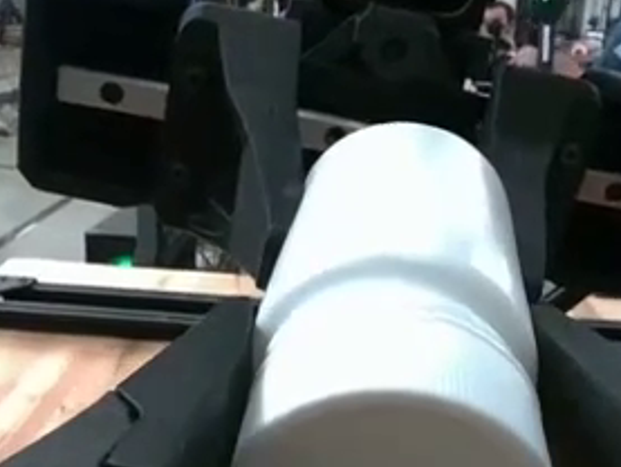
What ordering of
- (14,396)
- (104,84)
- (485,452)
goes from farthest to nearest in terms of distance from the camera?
(14,396)
(104,84)
(485,452)

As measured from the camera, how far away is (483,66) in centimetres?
20.9

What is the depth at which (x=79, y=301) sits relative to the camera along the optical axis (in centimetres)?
73.5

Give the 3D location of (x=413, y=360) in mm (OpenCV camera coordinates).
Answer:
(11, 13, 74)

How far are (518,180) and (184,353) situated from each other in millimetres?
102

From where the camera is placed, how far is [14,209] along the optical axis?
14.116 ft

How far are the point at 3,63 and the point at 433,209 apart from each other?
6.278 m

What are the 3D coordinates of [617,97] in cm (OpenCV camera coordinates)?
(8.4, -3.7, 19.4)

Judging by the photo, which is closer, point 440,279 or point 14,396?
point 440,279

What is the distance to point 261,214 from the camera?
143 mm

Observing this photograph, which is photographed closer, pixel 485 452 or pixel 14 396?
pixel 485 452

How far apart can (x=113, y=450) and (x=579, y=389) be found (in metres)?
0.054

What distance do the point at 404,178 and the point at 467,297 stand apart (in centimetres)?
2.8

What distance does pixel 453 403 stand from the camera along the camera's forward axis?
2.79 inches

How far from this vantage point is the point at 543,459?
7.4 cm

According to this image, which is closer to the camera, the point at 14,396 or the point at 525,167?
the point at 525,167

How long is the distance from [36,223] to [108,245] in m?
1.970

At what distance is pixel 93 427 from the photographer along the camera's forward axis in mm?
67

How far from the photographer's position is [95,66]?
0.633ft

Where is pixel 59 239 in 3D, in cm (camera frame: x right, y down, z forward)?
(-132.9, 2.9, 389.2)

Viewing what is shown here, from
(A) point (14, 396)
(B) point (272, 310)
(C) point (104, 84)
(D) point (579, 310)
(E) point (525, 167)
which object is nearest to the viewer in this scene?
(B) point (272, 310)

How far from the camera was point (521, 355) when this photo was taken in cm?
8.7
